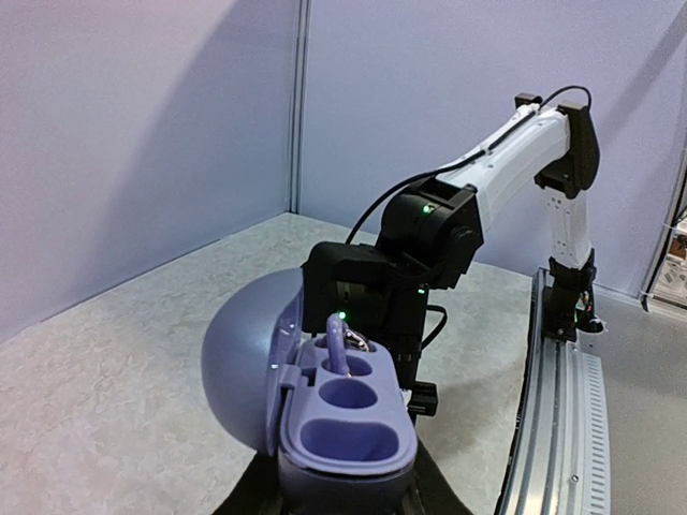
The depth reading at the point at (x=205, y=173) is 783 millimetres.
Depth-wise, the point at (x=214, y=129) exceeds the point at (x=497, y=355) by 251 millimetres.
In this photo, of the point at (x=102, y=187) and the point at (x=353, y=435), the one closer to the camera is the point at (x=353, y=435).
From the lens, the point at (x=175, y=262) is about 724 millimetres away.
